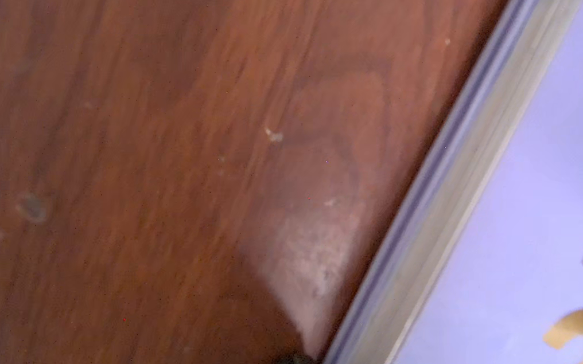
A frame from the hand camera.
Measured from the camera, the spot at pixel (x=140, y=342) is 8.7 centimetres away.
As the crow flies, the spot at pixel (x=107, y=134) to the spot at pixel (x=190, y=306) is 3.9 centimetres.
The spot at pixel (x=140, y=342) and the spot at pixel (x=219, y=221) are 3.1 centimetres apart.
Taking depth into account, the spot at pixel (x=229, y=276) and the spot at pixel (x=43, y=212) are 3.7 centimetres apart.
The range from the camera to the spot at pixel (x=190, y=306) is 8.6 centimetres.
